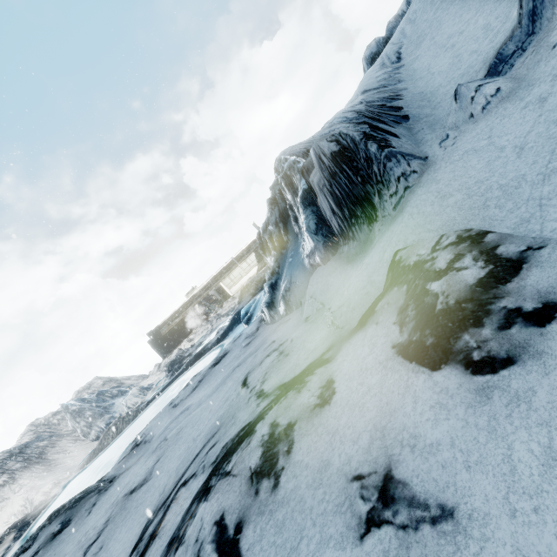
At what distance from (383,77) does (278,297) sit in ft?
25.0

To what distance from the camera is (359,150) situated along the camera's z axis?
19.6ft

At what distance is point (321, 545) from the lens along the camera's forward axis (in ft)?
6.17

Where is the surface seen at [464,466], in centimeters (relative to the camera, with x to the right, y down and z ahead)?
(116, 117, 173)

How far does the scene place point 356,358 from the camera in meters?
3.48

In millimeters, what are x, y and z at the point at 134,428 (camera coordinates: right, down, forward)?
(-9495, 9897, 18359)

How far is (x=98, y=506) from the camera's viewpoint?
7.70m

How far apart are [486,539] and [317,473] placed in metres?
1.29

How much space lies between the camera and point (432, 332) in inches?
105

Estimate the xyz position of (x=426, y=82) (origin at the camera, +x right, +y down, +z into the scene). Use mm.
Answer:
(3555, -4702, 6672)

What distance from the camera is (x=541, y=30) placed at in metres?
4.00

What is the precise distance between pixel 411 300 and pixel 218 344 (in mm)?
16910

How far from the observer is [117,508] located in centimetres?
645

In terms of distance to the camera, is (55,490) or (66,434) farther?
(66,434)

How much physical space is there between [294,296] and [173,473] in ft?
19.1

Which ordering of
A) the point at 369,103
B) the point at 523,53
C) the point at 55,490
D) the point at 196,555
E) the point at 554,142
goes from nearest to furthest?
the point at 196,555
the point at 554,142
the point at 523,53
the point at 369,103
the point at 55,490

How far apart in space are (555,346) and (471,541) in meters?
1.31

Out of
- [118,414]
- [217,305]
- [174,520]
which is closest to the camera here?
[174,520]

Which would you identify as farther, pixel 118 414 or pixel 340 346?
pixel 118 414

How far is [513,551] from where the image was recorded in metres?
1.33

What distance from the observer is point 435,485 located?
5.76 feet

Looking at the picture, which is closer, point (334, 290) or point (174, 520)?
point (174, 520)

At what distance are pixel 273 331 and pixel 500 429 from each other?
8.05 metres
